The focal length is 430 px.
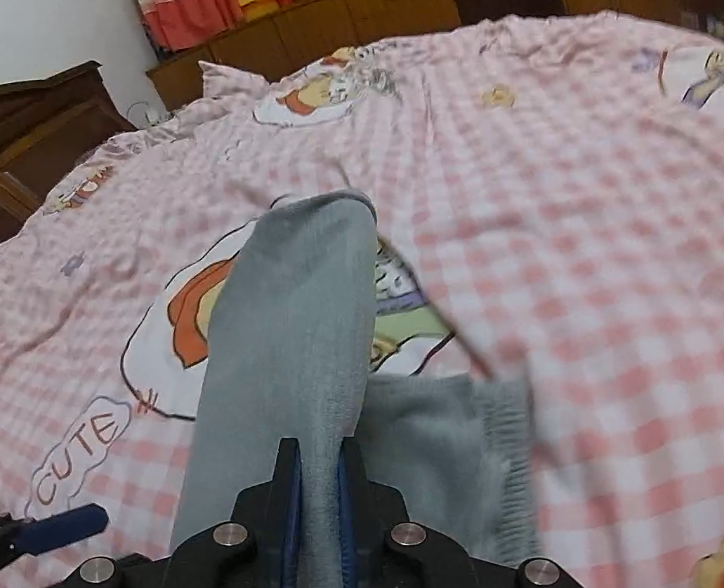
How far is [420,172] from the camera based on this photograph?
43.7 centimetres

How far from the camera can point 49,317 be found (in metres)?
0.507

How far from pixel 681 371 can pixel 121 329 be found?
50.1 centimetres

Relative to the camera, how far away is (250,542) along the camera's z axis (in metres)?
0.069

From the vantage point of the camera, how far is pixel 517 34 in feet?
2.209

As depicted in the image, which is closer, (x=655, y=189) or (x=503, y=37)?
(x=655, y=189)

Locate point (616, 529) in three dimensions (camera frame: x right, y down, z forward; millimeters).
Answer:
(119, 102, 151)

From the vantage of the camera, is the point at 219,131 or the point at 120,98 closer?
the point at 219,131

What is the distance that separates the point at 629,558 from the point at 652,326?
0.138 meters

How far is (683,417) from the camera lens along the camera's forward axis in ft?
0.566

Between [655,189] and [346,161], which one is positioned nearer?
[655,189]

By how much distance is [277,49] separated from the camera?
1.946 m

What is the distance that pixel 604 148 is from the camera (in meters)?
0.370

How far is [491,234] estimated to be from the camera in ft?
1.098

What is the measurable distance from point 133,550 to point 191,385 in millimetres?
130

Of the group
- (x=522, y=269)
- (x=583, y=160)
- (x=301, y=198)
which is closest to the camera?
(x=522, y=269)

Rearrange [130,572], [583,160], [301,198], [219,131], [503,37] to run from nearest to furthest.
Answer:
[130,572] → [583,160] → [301,198] → [503,37] → [219,131]

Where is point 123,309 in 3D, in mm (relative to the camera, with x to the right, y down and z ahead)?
(-283, 13, 460)

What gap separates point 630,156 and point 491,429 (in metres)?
0.330

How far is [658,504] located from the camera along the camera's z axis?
149mm

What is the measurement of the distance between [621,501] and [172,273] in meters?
0.481

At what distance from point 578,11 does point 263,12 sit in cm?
161.2

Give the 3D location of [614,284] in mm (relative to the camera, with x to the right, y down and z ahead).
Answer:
(170, -10, 257)
